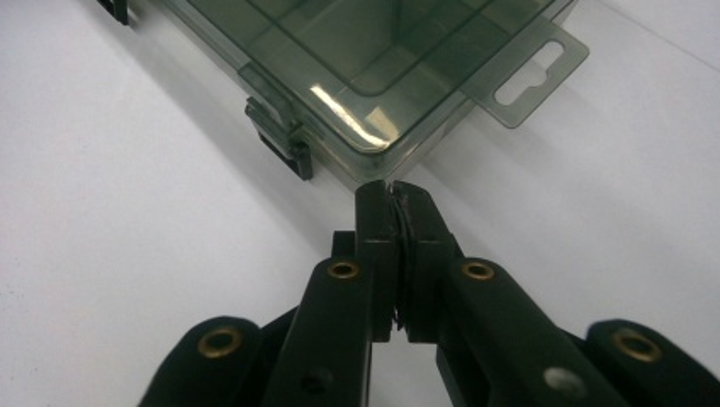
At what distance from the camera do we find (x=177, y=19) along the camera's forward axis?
0.538ft

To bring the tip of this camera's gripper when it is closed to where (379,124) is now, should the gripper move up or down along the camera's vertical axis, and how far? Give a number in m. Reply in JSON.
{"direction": "up", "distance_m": 0.029}

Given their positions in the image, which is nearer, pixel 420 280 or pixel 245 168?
pixel 420 280

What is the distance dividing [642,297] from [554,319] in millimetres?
33

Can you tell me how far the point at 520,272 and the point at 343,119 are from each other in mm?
85

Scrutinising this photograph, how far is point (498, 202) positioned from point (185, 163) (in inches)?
4.98

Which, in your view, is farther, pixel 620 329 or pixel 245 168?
pixel 245 168

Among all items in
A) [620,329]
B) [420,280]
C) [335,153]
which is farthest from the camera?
[335,153]

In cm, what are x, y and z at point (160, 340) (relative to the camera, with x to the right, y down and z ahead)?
(-7.1, 4.9, 13.1)

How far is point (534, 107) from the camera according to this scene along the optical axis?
11.5 centimetres

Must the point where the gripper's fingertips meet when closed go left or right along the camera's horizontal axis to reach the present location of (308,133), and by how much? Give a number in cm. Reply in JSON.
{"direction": "left", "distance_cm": 2.5}

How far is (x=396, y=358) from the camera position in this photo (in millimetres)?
126

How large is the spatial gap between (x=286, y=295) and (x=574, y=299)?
103mm

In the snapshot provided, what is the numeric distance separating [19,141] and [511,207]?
0.681ft

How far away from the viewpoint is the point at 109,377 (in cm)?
12.7

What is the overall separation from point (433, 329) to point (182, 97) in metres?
0.145

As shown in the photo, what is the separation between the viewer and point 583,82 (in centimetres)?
15.7

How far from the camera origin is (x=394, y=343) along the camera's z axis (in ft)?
0.419

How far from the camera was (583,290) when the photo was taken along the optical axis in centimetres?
13.1

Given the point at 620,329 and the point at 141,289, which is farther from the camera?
the point at 141,289

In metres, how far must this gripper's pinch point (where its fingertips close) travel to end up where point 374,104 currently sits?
0.036

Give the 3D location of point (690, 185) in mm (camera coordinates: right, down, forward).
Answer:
(128, -7, 141)

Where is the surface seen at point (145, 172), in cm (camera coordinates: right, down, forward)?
(-8.8, -1.3, 15.1)

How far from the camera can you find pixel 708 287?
0.130 m

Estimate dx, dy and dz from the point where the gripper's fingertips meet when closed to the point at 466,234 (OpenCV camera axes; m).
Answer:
(0.031, 0.005, 0.026)

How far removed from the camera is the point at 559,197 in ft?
0.466

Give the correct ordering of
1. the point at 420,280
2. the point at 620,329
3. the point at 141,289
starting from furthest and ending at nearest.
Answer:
1. the point at 141,289
2. the point at 420,280
3. the point at 620,329
